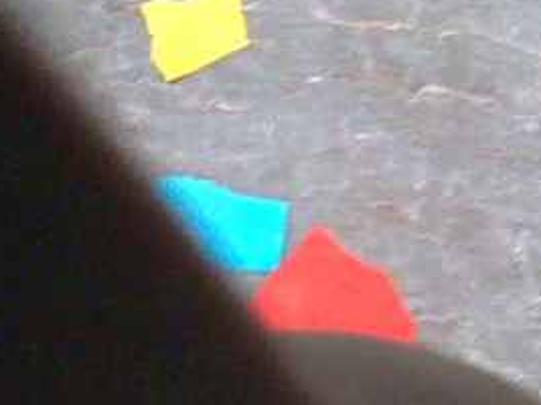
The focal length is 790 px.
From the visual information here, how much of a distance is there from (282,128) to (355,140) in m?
0.033

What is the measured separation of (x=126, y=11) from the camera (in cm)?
39.3

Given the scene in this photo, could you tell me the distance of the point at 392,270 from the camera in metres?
0.314

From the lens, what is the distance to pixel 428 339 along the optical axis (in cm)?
29.7

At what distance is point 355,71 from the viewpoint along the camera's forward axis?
37.2 cm

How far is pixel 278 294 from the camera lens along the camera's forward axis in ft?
1.001

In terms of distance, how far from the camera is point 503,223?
325mm

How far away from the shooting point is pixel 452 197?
0.333 metres

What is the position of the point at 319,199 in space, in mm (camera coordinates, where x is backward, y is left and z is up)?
(-333, -21, 1)

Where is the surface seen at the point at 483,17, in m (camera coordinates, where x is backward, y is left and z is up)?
(-0.392, -0.105, 0.091)

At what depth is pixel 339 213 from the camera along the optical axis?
1.079ft

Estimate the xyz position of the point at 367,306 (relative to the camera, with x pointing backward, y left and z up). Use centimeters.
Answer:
(-30.3, -3.8, -4.1)

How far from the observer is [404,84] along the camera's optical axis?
14.47 inches
